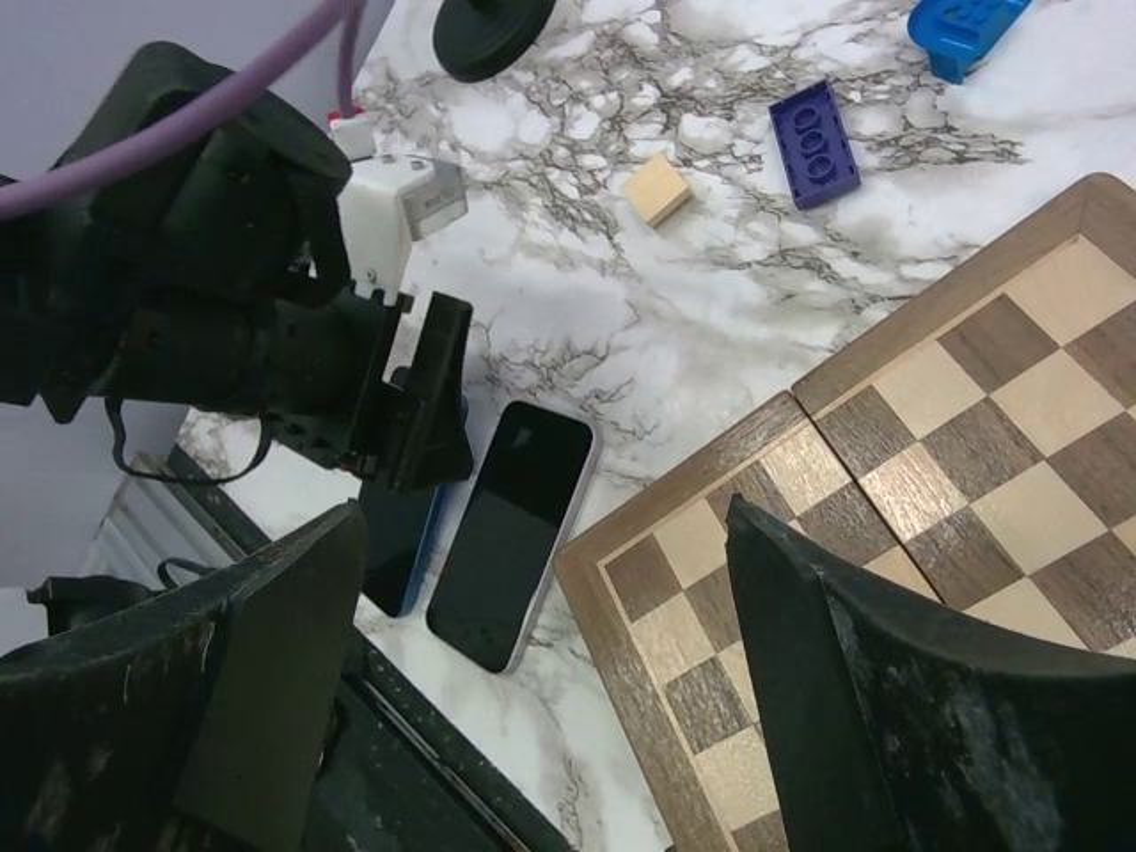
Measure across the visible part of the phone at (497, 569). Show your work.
Actual size ≈ 14.3 cm
Edge pixels: (465, 654), (557, 414)
Size in pixels = √((557 − 465)² + (654 − 414)²) = 257 px
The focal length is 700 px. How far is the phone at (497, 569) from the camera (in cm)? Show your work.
Distance from the camera = focal length × actual size / size in pixels = 700 × 14.3 / 257 = 38.9 cm
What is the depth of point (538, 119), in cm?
48.2
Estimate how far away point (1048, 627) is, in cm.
23.7
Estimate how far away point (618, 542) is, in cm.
33.5
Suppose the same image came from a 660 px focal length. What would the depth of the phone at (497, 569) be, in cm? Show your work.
Distance from the camera = focal length × actual size / size in pixels = 660 × 14.3 / 257 = 36.7 cm
